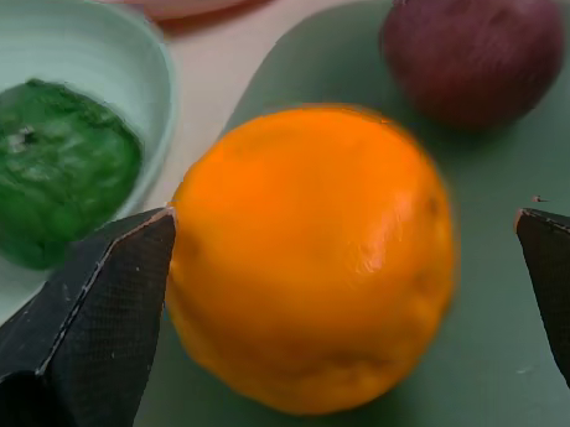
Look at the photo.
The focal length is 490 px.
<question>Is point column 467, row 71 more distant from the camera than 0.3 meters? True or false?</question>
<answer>false</answer>
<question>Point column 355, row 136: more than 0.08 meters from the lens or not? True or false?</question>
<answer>true</answer>
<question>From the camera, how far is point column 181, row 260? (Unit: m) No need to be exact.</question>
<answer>0.10</answer>
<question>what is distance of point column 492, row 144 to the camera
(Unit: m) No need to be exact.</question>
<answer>0.17</answer>
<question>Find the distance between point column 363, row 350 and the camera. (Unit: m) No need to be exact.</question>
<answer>0.10</answer>
